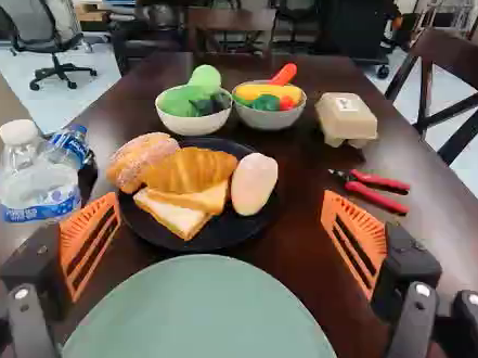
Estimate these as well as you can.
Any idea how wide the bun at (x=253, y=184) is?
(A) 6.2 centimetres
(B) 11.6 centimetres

A

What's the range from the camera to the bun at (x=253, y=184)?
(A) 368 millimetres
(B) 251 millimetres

A

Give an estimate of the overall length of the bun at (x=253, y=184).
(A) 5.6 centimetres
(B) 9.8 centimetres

B

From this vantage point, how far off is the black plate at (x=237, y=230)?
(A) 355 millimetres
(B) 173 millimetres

A

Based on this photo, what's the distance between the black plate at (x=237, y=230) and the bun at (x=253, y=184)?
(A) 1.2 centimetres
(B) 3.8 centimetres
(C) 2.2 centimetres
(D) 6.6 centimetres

D

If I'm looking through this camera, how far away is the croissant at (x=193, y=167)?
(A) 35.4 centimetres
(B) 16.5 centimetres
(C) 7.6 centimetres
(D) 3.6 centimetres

A

